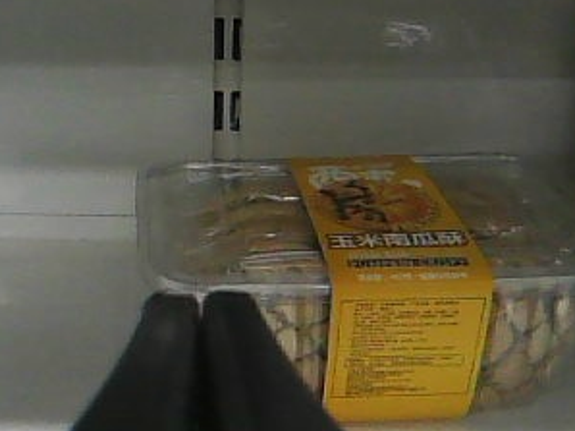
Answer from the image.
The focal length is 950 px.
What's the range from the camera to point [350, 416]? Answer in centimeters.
approximately 47.4 cm

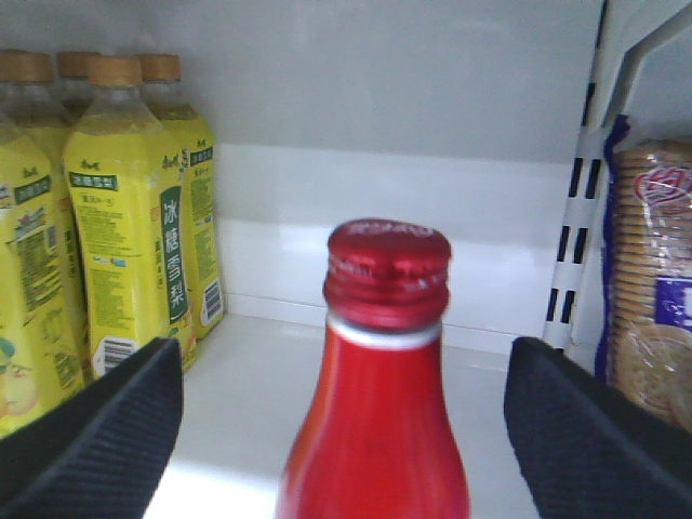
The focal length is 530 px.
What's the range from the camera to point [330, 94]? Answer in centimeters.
approximately 40.4 cm

